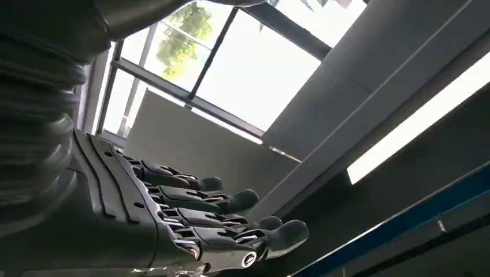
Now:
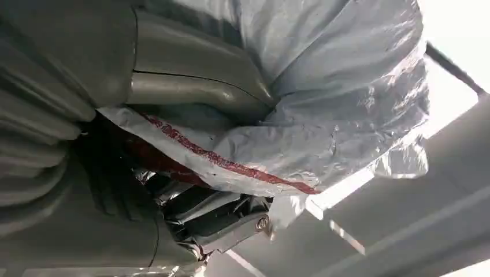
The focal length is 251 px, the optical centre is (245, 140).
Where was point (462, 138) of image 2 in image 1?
[364, 37]
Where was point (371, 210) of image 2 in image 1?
[304, 119]
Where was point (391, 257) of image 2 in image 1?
[326, 154]
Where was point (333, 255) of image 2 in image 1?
[281, 167]
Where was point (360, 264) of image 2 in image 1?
[304, 167]
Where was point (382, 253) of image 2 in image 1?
[319, 152]
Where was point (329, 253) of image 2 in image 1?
[277, 166]
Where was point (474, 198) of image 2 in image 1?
[378, 87]
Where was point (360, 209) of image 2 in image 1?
[295, 121]
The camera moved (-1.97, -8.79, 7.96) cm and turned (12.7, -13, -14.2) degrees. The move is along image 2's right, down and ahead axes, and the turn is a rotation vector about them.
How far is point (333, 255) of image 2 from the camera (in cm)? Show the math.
Match in image 1: (281, 167)
Lens distortion: small
Without the rotation = (281, 167) rotated by (-12.7, 13, 14.2) degrees = (329, 246)
Disparity in y = 246 − 255 = -9 px, too small to triangulate
Depth ≈ 265.6 cm
